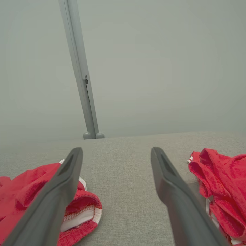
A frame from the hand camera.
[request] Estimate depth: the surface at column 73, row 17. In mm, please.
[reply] About 619 mm.
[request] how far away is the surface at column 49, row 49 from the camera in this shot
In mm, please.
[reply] I'd estimate 669 mm.
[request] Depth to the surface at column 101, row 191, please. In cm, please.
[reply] Close to 28.9 cm.
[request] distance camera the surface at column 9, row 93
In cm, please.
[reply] The depth is 74.2 cm.
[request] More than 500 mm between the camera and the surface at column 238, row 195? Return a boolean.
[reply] False
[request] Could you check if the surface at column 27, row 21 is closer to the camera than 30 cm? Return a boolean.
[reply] False
